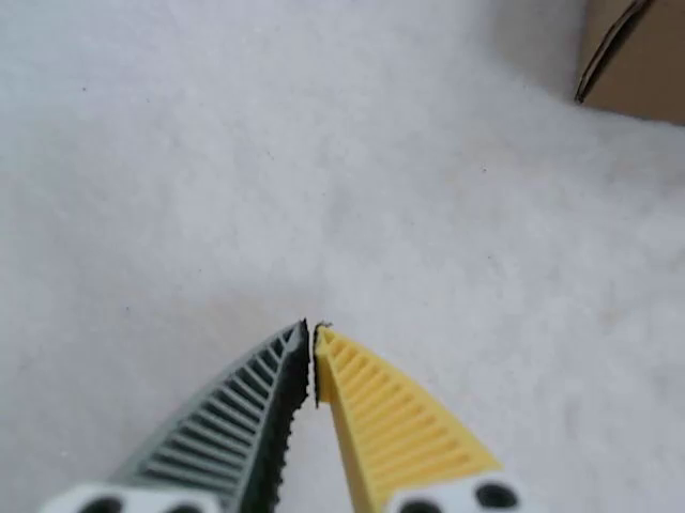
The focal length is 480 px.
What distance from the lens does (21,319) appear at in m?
0.17

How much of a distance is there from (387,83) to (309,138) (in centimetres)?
3.6

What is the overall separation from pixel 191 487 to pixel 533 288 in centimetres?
11.7

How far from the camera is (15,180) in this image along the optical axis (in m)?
0.18

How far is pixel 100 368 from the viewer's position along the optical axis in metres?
0.16

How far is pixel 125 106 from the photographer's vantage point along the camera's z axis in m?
0.19

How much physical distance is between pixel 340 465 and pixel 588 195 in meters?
0.12

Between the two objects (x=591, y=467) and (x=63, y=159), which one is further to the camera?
(x=63, y=159)

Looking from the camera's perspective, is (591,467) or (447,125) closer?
(591,467)

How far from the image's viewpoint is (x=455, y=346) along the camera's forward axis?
0.15 m

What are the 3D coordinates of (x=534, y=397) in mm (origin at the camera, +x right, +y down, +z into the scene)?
(57, 41, 145)

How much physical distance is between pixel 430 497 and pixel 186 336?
0.11 m

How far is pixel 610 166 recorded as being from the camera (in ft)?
0.54

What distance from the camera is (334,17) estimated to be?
19.1cm

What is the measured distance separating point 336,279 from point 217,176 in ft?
0.19

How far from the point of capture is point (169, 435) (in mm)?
89

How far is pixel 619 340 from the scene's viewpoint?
0.485 feet

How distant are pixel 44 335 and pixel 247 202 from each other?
0.08 meters

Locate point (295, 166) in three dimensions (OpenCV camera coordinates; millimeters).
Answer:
(-17, -33, 173)

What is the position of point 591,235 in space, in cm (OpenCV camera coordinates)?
(8.1, -0.7, 15.8)
